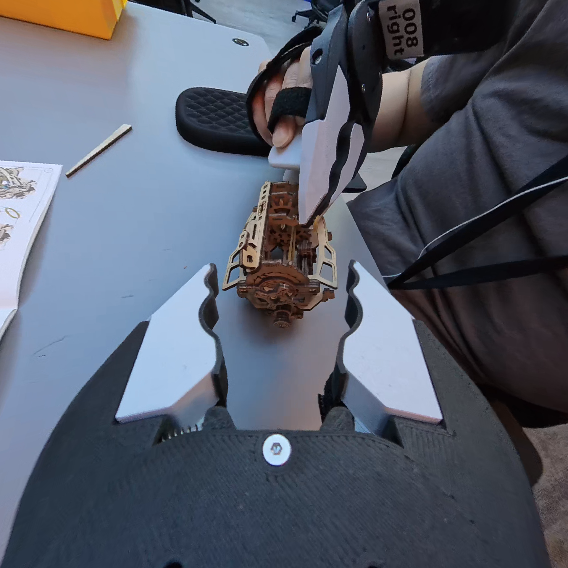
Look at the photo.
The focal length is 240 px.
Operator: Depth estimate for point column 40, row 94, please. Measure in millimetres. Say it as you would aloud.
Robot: Two hundred seventy-two millimetres.
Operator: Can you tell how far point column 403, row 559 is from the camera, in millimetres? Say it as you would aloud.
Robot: Thirty-seven millimetres.
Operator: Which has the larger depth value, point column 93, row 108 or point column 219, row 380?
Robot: Point column 93, row 108.
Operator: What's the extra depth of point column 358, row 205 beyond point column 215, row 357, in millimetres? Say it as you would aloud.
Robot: Two hundred seventy-nine millimetres.
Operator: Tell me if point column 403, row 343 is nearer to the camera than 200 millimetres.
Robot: Yep.
